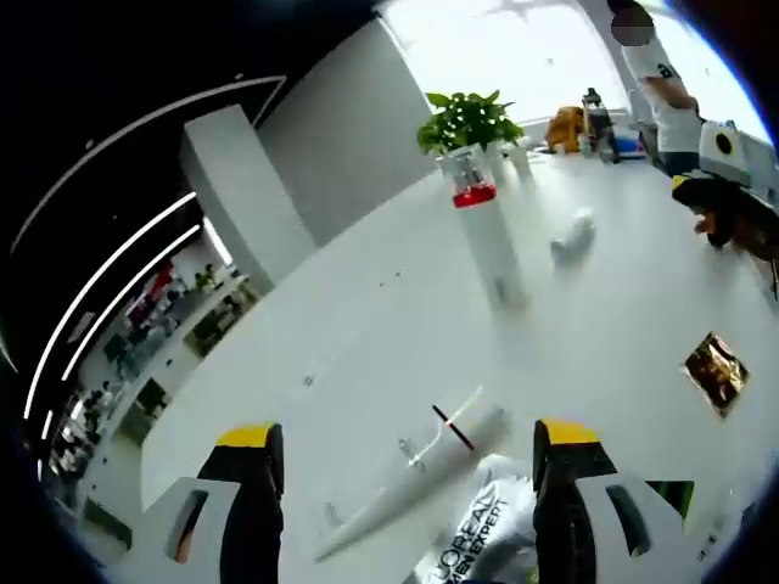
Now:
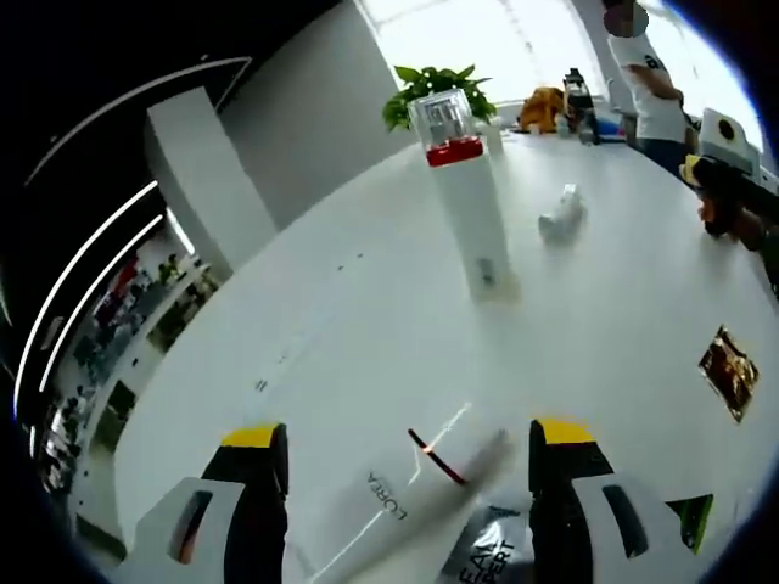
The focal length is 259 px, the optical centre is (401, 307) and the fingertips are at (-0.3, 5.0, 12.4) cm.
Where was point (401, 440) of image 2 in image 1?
[426, 417]
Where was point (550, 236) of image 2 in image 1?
[561, 257]
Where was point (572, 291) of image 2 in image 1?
[578, 304]
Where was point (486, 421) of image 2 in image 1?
[493, 402]
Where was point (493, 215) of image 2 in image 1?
[505, 245]
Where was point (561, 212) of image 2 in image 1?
[572, 236]
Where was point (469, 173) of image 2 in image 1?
[485, 213]
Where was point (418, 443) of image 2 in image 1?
[440, 416]
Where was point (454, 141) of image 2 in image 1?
[474, 187]
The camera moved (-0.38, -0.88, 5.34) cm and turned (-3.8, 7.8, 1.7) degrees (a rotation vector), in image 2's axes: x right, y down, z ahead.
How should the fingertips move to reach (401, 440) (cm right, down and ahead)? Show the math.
Match in image 1: (426, 417)
Lens distortion: too large to triangulate
Estimated depth ≈ 15.1 cm
Right of the camera ≈ 0.0 cm
Down from the camera ≈ 8.5 cm
Offset = (right, down, depth) - fingertips = (0.0, 8.5, 15.1) - (-0.3, 5.0, 12.4) = (0.3, 3.5, 2.7) cm
Between the fingers? no
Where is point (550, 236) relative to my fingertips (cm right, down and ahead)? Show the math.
Match in image 1: (561, 257)
Lens distortion: too large to triangulate
Estimated depth ≈ 23.8 cm
Right of the camera ≈ 16.0 cm
Down from the camera ≈ -7.7 cm
Offset = (right, down, depth) - fingertips = (16.0, -7.7, 23.8) - (-0.3, 5.0, 12.4) = (16.3, -12.7, 11.4) cm
Between the fingers? no
